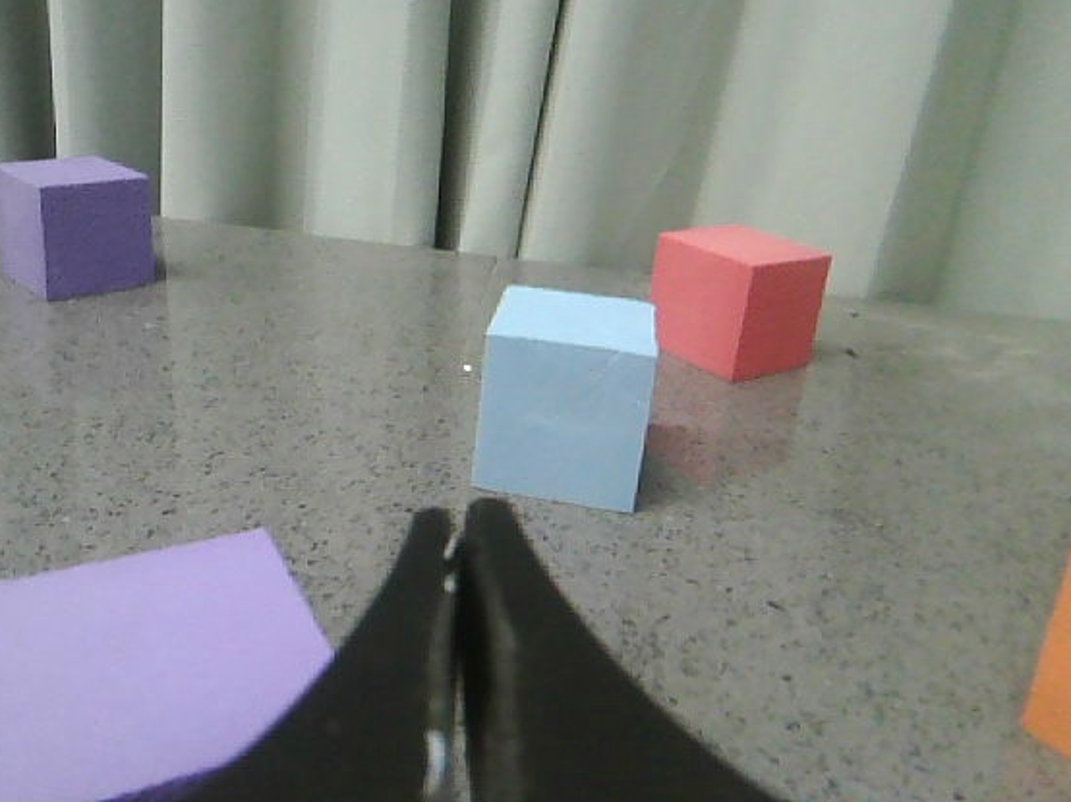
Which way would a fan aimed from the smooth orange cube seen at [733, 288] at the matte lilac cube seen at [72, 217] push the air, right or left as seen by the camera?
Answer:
left
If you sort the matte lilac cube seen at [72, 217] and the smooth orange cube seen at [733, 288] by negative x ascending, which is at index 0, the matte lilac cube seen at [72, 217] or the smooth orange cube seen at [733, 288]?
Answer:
the smooth orange cube
